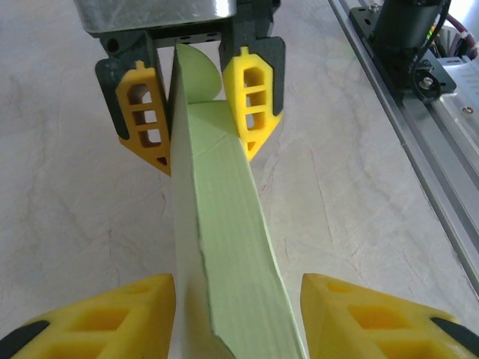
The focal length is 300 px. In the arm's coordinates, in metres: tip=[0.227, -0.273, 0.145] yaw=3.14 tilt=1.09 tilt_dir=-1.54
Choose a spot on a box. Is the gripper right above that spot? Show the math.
Box: at (218, 225)
Spot straight below the gripper: (240, 303)
Offset right in the image ≈ -0.009 m
Offset up in the image ≈ 0.032 m
Image right, in the arm's axes = (cos(yaw), sin(yaw)) = (cos(3.14), sin(3.14)) = (-1.000, 0.002)
Image up, in the arm's axes = (-sin(yaw), cos(yaw)) = (-0.002, -1.000)
Move = offset right × image right + offset up × image up = -0.009 × (-1.000, 0.002) + 0.032 × (-0.002, -1.000) = (0.009, -0.032) m
New position = tip + move = (0.227, -0.273) + (0.009, -0.032) = (0.236, -0.305) m
Distance to move = √(0.009² + (-0.032)²) = 0.033 m
Lined up (within 0.02 m)? 0.033 ≥ 0.02, so no
